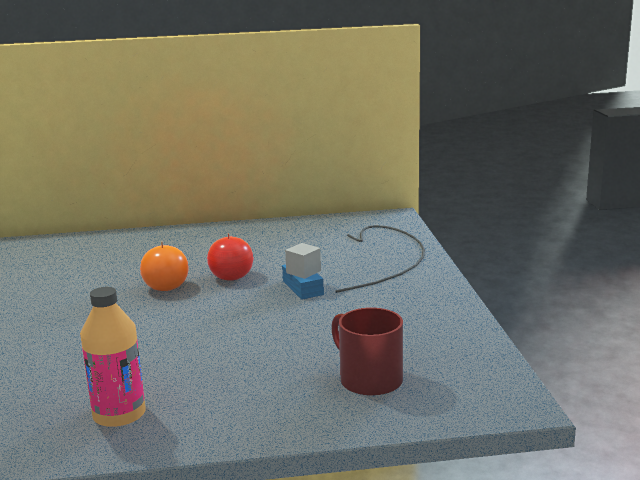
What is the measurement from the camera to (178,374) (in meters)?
1.127

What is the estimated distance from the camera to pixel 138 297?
4.484ft

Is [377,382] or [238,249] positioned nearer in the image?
[377,382]

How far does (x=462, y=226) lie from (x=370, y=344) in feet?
8.075

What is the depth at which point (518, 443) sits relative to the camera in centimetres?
98.1

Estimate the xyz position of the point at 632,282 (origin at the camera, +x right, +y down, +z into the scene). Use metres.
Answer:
(1.058, 0.144, 2.863)

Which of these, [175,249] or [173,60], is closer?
[175,249]

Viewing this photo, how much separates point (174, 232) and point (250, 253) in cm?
30.2

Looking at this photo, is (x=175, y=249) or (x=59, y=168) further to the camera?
(x=59, y=168)

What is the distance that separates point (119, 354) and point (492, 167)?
345.7cm

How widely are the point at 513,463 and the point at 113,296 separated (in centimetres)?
125.9

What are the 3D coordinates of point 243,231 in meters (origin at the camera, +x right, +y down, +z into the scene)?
(-0.149, -0.017, 1.644)

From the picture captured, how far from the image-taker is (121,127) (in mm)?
1614

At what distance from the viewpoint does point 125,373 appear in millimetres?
998

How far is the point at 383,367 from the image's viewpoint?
105.0cm

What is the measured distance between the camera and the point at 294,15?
4457 millimetres

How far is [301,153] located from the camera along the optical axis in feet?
5.499
